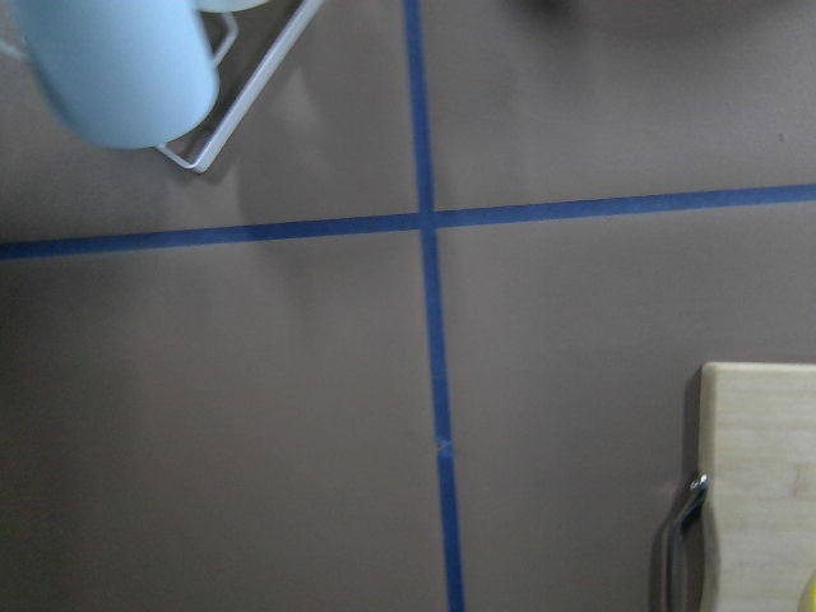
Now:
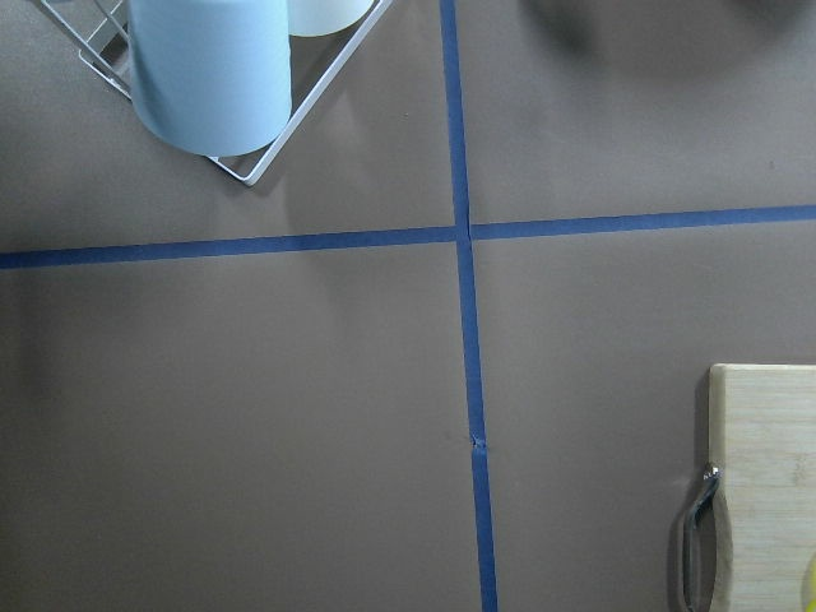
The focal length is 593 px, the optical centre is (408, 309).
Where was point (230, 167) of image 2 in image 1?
[179, 154]
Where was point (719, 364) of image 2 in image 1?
[712, 363]
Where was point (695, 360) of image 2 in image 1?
[686, 357]
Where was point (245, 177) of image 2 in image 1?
[192, 165]
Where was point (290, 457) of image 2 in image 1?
[246, 457]
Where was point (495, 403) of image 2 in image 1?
[462, 403]
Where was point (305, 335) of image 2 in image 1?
[260, 331]
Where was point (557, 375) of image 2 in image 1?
[530, 374]
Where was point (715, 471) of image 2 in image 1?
[704, 479]
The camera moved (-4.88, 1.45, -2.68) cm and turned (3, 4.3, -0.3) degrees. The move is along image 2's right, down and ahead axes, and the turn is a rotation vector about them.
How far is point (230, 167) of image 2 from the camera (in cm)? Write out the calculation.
Same point in image 1: (179, 154)
Lens distortion: small
Without the rotation = (179, 154) rotated by (-3, -4.3, 0.3) degrees = (130, 181)
Shift in x = 130 − 230 = -100 px
Pixels from centre = 130 − 408 = -278 px
Depth = (focal length × move right − pixels from centre × move ahead) ÷ shift = (593 × (-4.88) − (-278) × (-2.68)) ÷ (-100) = (-2893.84 − 745.04) ÷ (-100) = -3638.88 ÷ (-100) = 36.4 cm
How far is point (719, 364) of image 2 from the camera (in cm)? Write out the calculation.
Same point in image 1: (712, 363)
Lens distortion: small
Without the rotation = (712, 363) rotated by (-3, -4.3, 0.3) degrees = (659, 394)
Shift in x = 659 − 719 = -60 px
Pixels from centre = 659 − 408 = 251 px
Depth = (focal length × move right − pixels from centre × move ahead) ÷ shift = (593 × (-4.88) − 251 × (-2.68)) ÷ (-60) = (-2893.84 − (-672.68)) ÷ (-60) = -2221.16 ÷ (-60) = 37.0 cm
